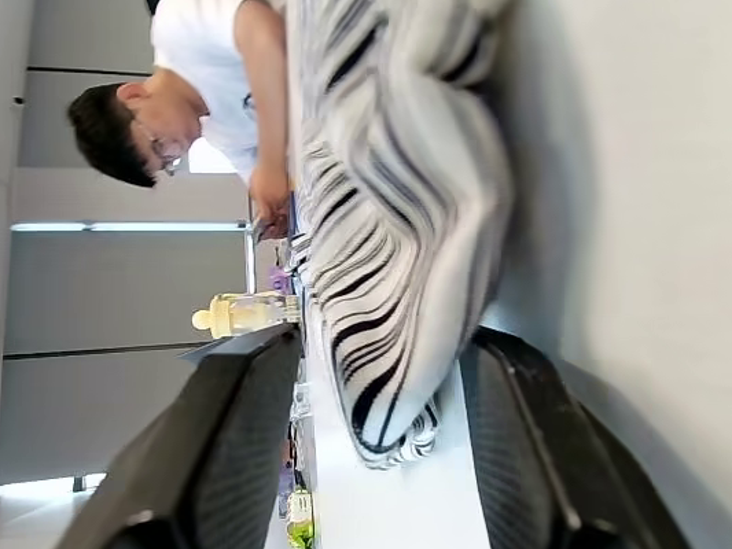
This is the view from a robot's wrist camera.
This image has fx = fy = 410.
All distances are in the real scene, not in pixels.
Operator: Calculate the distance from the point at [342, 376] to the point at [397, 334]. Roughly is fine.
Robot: 0.02 m.
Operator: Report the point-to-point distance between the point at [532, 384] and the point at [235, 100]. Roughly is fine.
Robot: 1.09 m.
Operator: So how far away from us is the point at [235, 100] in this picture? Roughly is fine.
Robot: 1.02 m.
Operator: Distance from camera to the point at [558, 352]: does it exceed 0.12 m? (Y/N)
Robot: N.
